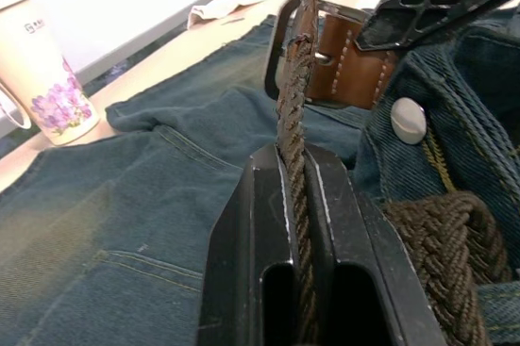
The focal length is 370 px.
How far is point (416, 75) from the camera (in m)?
0.126
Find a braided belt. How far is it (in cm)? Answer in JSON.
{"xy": [292, 110], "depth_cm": 8.6}
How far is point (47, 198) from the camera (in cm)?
32.3
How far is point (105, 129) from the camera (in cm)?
40.9
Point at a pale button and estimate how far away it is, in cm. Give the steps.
Position in the image: (408, 120)
Opposite edges: (408, 98), (408, 143)
Size in the image = 143 − 98 = 45 px
True size ≈ 1.6 cm
Distance = focal length × true size ÷ size in the image = 370 × 1.6 ÷ 45 = 13.2 cm
